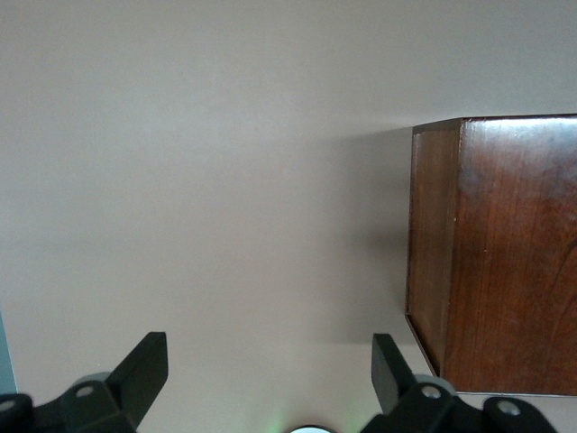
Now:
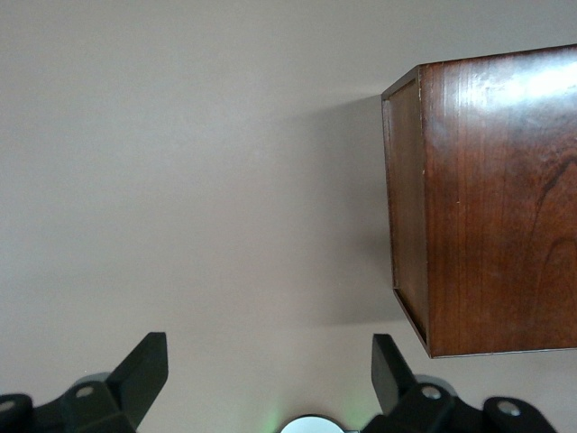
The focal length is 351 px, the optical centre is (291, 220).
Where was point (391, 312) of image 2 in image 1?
[401, 336]
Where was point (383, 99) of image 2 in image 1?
[415, 132]
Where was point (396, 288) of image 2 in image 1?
[408, 314]
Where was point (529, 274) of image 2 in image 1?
[546, 324]
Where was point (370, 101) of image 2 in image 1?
[401, 133]
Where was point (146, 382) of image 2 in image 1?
on the gripper
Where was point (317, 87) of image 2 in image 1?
[351, 114]
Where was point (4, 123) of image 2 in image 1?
[40, 120]
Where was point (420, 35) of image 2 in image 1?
[457, 72]
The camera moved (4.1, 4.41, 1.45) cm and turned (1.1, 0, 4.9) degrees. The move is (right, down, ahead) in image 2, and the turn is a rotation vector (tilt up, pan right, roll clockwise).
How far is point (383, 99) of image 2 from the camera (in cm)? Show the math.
Same point in image 1: (415, 132)
Lens distortion: small
Corrected for the turn = (415, 132) rotated by (-1.1, 0, -4.9) degrees = (407, 129)
Parallax in y = 129 − 99 = 30 px
Pixels from centre = 129 − 220 = -91 px
Depth = (focal length × move down − pixels from centre × move ahead) / parallax = (351 × 4.41 − (-91) × 1.45) / 30 = (1547.91 − (-131.95)) / 30 = 1679.86 / 30 = 56.0 cm
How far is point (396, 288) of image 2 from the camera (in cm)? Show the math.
Same point in image 1: (408, 314)
Lens distortion: small
Corrected for the turn = (408, 314) rotated by (-1.1, 0, -4.9) degrees = (417, 311)
Parallax in y = 311 − 288 = 23 px
Pixels from centre = 311 − 220 = 91 px
Depth = (focal length × move down − pixels from centre × move ahead) / parallax = (351 × 4.41 − 91 × 1.45) / 23 = (1547.91 − 131.95) / 23 = 1415.96 / 23 = 61.6 cm
